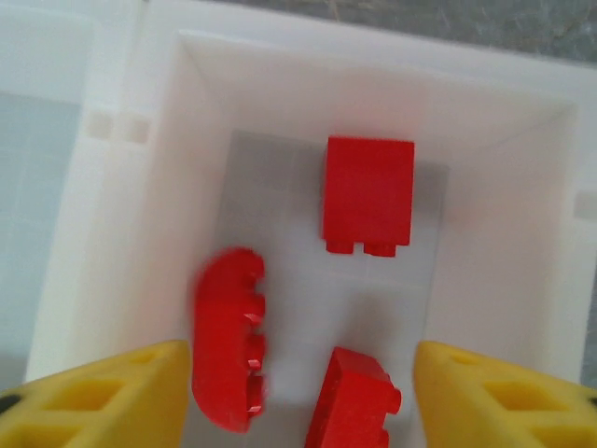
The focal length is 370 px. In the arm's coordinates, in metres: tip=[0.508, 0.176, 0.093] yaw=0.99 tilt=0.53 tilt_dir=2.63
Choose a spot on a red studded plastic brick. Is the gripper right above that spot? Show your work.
Red studded plastic brick: pixel (229, 350)
Spot straight below the gripper: (308, 312)
Error right in the picture ≈ -0.028 m
Error up in the picture ≈ -0.007 m
Picture right, in the arm's axes = (cos(yaw), sin(yaw)) = (cos(0.99), sin(0.99)) = (0.549, 0.836)
Picture up, in the arm's axes = (-sin(yaw), cos(yaw)) = (-0.836, 0.549)
Move = error right × picture right + error up × picture up = -0.028 × (0.549, 0.836) + (-0.007) × (-0.836, 0.549) = (-0.010, -0.027) m
Target = tip + move = (0.508, 0.176) + (-0.010, -0.027) = (0.498, 0.149) m
Distance to move = √((-0.010)² + (-0.027)²) = 0.029 m
Lined up (within 0.02 m)? 0.029 ≥ 0.02, so no
